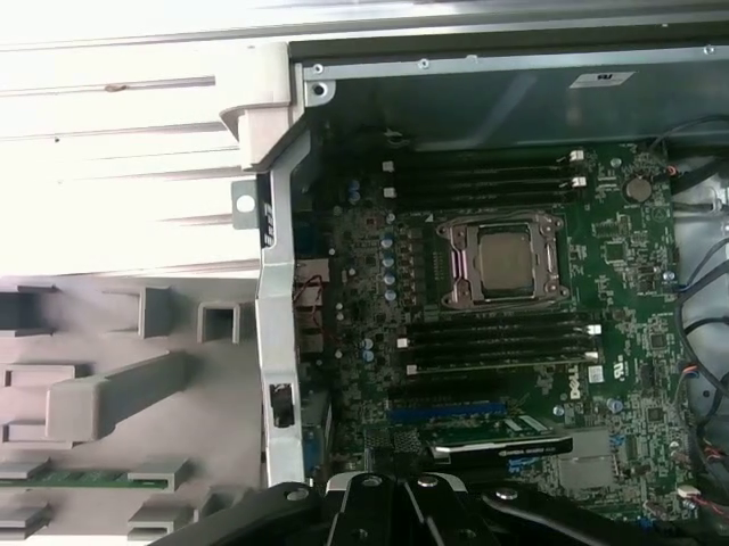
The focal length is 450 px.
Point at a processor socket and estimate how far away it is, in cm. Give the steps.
Pixel: (505, 264)
Opposite edges: (451, 264), (557, 257)
Apparent span = √((557 - 451)² + (264 - 257)²) = 106 px
Real span ≈ 8.4 cm
Depth = focal length · real span / apparent span = 450 · 8.4 / 106 = 35.7 cm
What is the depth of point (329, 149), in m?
0.33
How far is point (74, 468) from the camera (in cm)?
35.7
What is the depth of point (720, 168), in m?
0.38
